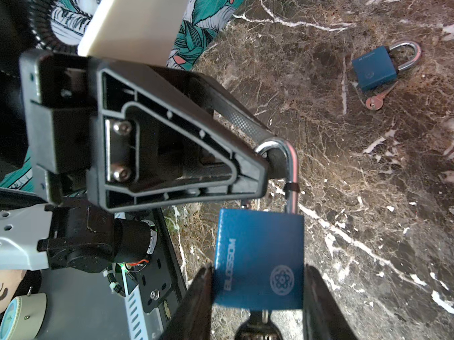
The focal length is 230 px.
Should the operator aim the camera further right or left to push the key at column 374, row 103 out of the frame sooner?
left
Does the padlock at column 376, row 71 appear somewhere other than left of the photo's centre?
yes
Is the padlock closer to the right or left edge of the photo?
right
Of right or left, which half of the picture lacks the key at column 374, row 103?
left
